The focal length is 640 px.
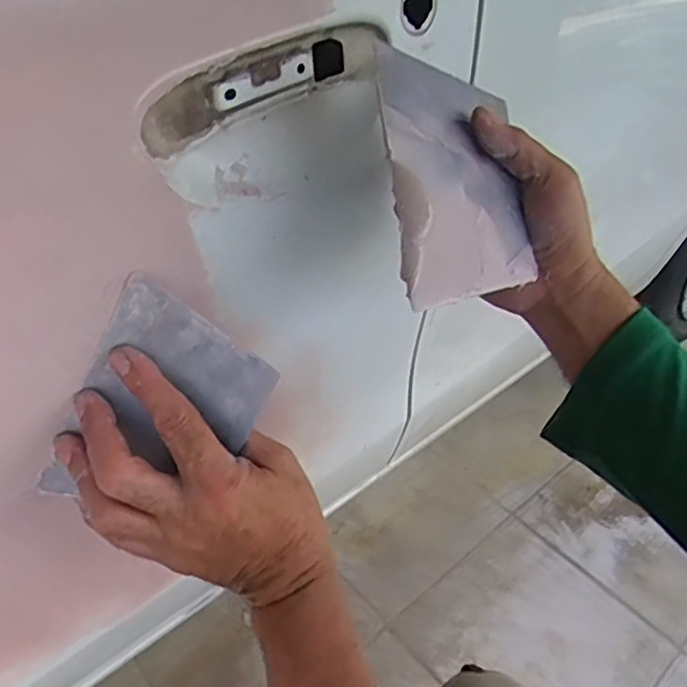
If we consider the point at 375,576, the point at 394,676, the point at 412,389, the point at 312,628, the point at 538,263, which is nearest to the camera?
the point at 312,628

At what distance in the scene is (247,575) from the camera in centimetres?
35.9

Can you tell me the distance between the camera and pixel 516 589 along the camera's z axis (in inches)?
38.48

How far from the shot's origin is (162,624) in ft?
1.844

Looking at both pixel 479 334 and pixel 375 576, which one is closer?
pixel 479 334

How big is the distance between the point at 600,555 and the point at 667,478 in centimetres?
72.3

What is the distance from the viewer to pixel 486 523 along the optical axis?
41.64 inches

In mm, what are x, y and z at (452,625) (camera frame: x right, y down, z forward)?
(160, 414, 935)

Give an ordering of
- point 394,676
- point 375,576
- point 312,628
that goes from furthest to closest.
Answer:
point 375,576, point 394,676, point 312,628

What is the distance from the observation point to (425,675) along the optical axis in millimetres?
879

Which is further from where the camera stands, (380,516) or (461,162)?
(380,516)

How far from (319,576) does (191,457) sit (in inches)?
3.90

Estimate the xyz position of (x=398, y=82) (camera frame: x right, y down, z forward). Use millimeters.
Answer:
(30, -142, 346)

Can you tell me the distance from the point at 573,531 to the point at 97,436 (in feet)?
3.005

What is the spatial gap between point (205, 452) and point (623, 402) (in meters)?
0.255

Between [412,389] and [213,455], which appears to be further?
[412,389]

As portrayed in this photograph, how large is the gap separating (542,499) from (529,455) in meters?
0.153

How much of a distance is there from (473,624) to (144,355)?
77.0 centimetres

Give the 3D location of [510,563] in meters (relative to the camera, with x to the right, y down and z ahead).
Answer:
(0.265, 0.349, 1.011)

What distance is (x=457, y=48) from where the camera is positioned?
464 millimetres

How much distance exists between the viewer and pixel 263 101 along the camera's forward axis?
0.368 meters

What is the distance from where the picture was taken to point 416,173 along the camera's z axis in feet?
1.096

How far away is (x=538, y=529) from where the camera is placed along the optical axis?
1057mm
